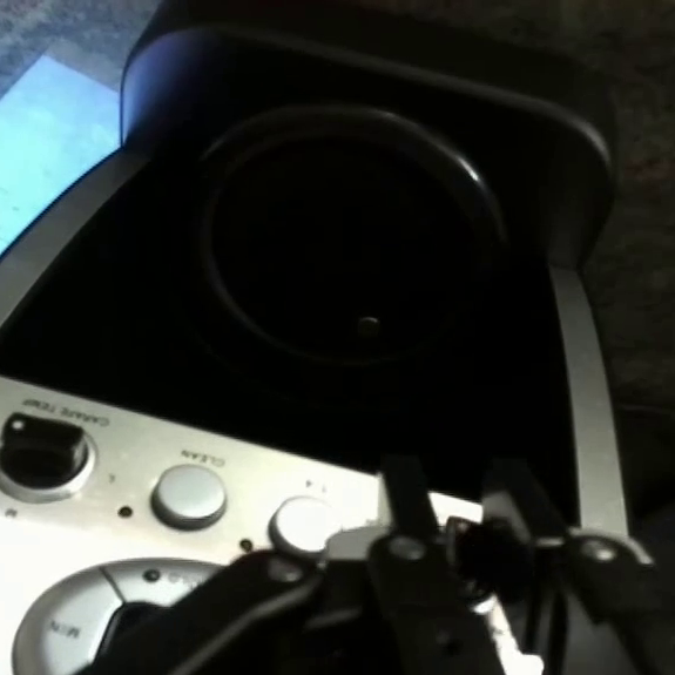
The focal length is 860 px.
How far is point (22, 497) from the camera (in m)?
0.160
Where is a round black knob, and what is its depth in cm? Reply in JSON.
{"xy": [44, 454], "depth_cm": 16.5}
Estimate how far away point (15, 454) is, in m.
0.165
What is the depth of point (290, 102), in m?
0.320
